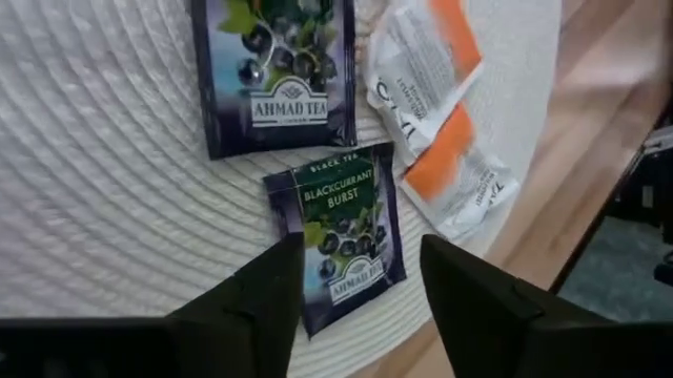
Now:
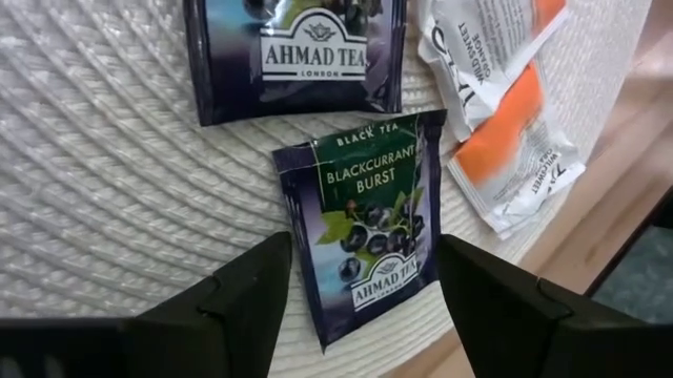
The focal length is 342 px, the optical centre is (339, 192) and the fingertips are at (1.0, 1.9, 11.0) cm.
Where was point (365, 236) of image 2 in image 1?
[337, 242]
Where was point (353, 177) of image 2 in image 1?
[325, 196]
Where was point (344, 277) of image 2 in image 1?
[322, 276]
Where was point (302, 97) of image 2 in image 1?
[281, 137]
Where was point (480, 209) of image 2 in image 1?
[432, 220]
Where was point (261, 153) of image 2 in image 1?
[252, 179]
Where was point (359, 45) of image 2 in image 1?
[321, 99]
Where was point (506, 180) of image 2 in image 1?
[451, 196]
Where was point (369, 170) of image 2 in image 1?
[337, 190]
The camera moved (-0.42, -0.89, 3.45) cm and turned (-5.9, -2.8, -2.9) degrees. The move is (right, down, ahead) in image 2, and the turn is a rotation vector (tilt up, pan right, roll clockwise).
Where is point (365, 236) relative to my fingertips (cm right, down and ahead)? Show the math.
Match in image 1: (337, 242)
Lens distortion: small
With the camera's turn undone = (337, 242) rotated by (5.9, 2.8, 2.9) degrees = (352, 207)
Parallax in y = 207 - 236 = -29 px
Pixels from centre = 207 - 192 = 15 px
Depth = (focal length * move down - pixels from centre * move ahead) / parallax = (342 * (-0.89) - 15 * 3.45) / (-29) = (-304.38 - 51.75) / (-29) = -356.13 / (-29) = 12.3 cm
Right of the camera = (x - centre x) * depth / focal length = (365 - 339) * 12.3 / 342 = 0.9 cm
Down from the camera = (y - centre y) * depth / focal length = (236 - 192) * 12.3 / 342 = 1.6 cm
Offset = (right, down, depth) - fingertips = (0.9, 1.6, 12.3) - (1.0, 1.9, 11.0) = (-0.1, -0.3, 1.3) cm
Between the fingers? maybe
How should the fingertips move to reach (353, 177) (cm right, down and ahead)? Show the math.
Match in image 1: (325, 196)
Lens distortion: small
With the camera's turn undone = (325, 196) rotated by (5.9, 2.8, 2.9) degrees = (342, 160)
Parallax in y = 160 - 177 = -17 px
Pixels from centre = 160 - 192 = -32 px
Depth = (focal length * move down - pixels from centre * move ahead) / parallax = (342 * (-0.89) - (-32) * 3.45) / (-17) = (-304.38 - (-110.4)) / (-17) = -193.98 / (-17) = 11.4 cm
Right of the camera = (x - centre x) * depth / focal length = (353 - 339) * 11.4 / 342 = 0.5 cm
Down from the camera = (y - centre y) * depth / focal length = (177 - 192) * 11.4 / 342 = -0.5 cm
Offset = (right, down, depth) - fingertips = (0.5, -0.5, 11.4) - (1.0, 1.9, 11.0) = (-0.5, -2.4, 0.4) cm
Between the fingers? no
